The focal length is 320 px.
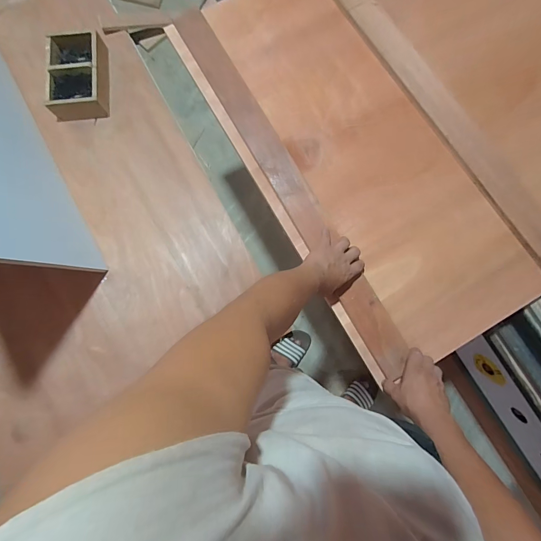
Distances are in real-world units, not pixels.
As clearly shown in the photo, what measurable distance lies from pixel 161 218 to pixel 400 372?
1068 millimetres

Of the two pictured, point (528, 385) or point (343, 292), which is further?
point (528, 385)

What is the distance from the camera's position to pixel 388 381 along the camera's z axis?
655 mm

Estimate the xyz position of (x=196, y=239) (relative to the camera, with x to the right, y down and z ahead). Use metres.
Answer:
(-0.308, -0.134, 1.319)

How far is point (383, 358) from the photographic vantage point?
0.660m

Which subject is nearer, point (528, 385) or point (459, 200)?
point (459, 200)

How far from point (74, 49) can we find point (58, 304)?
3.757 ft

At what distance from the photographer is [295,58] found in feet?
2.497

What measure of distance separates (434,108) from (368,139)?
0.555 ft

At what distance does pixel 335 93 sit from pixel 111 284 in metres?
1.085

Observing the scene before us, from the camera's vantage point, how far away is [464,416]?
4.541ft

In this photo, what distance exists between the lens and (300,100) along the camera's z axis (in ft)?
2.451

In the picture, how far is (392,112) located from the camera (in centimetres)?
73.5

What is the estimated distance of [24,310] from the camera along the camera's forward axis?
127.7 centimetres

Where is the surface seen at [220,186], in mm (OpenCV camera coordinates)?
(-240, -410, 1513)

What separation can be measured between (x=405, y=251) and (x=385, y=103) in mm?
360

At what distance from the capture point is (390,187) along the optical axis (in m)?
0.726

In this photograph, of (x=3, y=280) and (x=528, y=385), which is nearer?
(x=528, y=385)

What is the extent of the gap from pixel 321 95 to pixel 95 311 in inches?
44.91

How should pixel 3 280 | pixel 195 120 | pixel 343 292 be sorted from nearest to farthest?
pixel 343 292, pixel 3 280, pixel 195 120

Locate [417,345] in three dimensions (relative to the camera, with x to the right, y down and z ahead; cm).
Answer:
(30.7, 15.5, 67.7)

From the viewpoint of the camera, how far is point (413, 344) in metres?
0.676

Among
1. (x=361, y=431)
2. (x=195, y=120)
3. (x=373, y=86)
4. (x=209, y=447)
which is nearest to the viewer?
(x=209, y=447)
